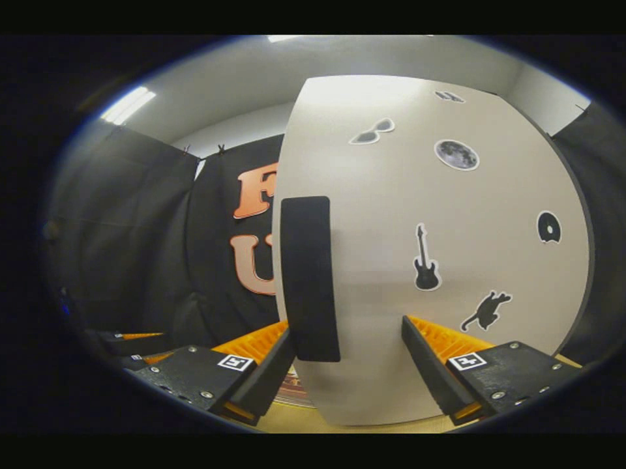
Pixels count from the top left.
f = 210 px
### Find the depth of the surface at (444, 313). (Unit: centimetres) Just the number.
14.0

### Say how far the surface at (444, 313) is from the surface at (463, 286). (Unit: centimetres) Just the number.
3.2

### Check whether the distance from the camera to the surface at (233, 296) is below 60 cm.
No.

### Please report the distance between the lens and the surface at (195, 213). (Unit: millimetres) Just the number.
1016

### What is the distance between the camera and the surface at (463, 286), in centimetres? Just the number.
14.1

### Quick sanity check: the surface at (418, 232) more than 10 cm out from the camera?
Yes.

